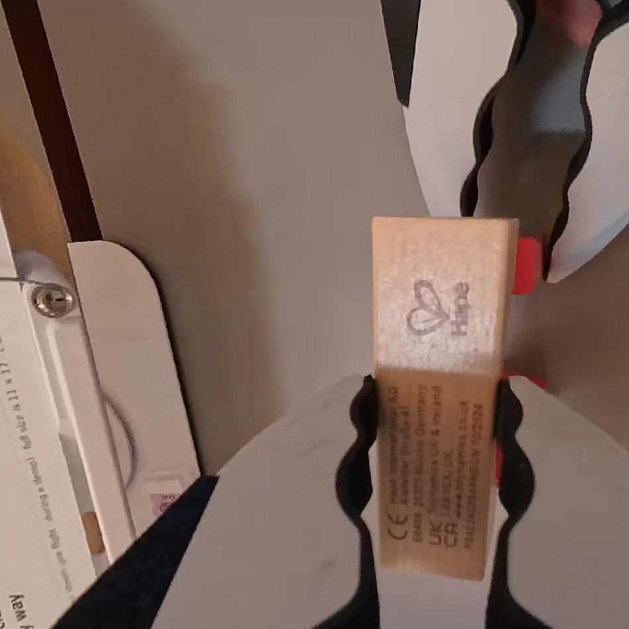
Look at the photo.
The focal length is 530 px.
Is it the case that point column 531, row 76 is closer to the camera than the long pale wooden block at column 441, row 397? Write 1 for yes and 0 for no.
0

